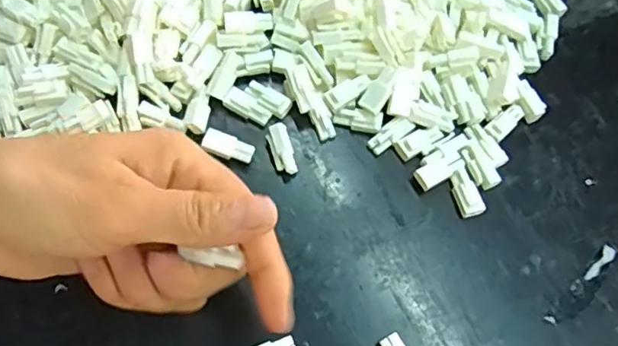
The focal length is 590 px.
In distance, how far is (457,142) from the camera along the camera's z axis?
301 mm

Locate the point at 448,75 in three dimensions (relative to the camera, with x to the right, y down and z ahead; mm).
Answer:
(73, -51, 310)

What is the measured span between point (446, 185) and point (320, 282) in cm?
8.2

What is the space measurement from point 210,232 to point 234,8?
0.148 metres

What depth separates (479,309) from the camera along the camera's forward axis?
281 mm

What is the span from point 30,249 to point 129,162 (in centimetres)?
4.5

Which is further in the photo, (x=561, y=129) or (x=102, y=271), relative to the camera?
(x=561, y=129)

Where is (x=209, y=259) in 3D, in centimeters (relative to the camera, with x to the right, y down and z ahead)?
(-3.8, 3.3, 22.5)

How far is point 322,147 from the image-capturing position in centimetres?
30.4

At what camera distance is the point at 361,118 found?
0.992 ft

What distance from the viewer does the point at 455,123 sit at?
1.008ft

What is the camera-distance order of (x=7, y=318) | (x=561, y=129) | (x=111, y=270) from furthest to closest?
(x=561, y=129) → (x=7, y=318) → (x=111, y=270)

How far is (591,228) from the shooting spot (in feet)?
0.982

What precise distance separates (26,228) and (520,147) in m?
0.239

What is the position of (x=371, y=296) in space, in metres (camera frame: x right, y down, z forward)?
(0.029, 0.057, 0.278)

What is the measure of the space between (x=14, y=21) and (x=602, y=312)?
0.323m

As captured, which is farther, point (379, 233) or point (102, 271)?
point (379, 233)

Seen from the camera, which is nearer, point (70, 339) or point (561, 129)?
point (70, 339)

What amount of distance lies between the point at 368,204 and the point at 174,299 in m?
0.110

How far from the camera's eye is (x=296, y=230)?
0.935ft

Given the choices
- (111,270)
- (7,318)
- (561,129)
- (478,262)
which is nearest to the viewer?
(111,270)

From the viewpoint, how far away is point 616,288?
29.1 cm

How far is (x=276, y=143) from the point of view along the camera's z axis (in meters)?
0.291
